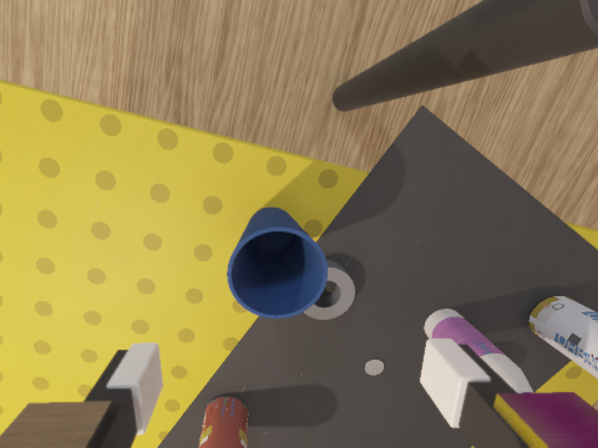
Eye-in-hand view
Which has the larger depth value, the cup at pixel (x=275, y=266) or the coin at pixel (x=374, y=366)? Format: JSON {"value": "coin"}
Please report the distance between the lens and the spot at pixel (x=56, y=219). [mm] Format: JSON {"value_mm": 272}
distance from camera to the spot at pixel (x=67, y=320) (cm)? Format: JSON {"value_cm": 30.5}
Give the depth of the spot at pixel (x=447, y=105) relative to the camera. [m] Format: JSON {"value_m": 1.102}
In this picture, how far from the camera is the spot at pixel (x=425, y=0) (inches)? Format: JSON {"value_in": 39.2}
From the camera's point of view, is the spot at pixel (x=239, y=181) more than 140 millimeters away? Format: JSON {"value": true}
